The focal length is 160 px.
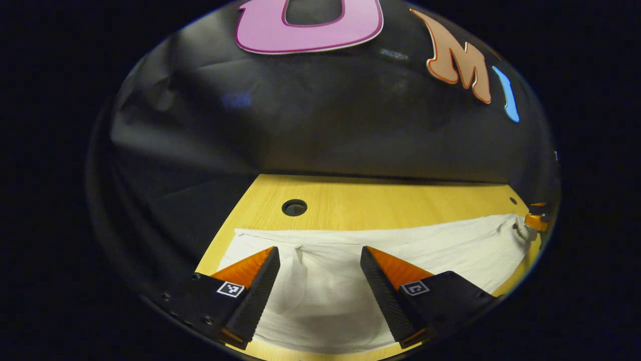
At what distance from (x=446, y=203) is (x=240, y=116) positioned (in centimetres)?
52.1

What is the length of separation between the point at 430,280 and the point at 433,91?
0.30 metres

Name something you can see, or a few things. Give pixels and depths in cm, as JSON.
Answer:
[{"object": "light wooden table", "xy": [391, 201], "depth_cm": 33.2}, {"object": "white trousers", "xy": [414, 248], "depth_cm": 21.9}]

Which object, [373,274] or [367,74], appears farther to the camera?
[367,74]

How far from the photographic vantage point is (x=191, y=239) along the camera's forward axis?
0.844 feet

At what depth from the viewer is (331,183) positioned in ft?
1.26

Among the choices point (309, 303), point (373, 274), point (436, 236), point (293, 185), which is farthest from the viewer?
point (293, 185)

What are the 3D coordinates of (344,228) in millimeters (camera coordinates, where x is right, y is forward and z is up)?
(44, 276, -91)

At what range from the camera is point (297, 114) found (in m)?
0.25

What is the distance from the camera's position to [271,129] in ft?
0.92

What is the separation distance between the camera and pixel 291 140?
30.2 centimetres

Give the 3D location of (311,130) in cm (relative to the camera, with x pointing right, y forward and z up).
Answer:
(-1.6, 28.1, 11.2)

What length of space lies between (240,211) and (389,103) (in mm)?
373

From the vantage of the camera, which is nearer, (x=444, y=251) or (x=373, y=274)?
(x=373, y=274)

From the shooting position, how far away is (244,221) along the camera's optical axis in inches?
11.42

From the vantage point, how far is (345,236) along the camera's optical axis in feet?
0.82

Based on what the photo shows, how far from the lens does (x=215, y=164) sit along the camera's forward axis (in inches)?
13.65

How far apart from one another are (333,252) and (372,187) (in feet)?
0.70
